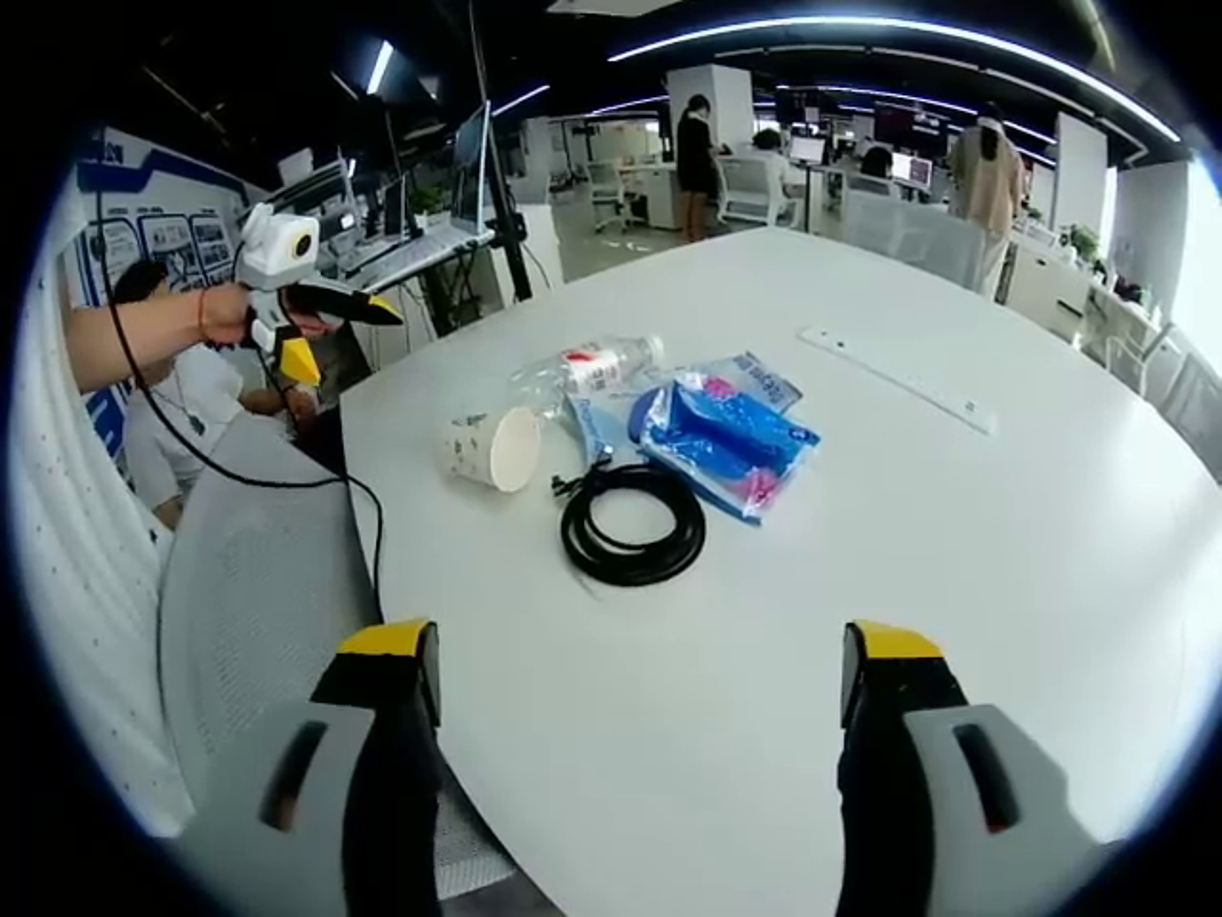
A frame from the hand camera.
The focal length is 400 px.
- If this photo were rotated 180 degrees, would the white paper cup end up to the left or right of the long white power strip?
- right
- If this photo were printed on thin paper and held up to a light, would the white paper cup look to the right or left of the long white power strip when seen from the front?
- left
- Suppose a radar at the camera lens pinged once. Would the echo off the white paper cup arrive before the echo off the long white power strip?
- yes
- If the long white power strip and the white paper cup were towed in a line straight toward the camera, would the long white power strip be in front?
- no
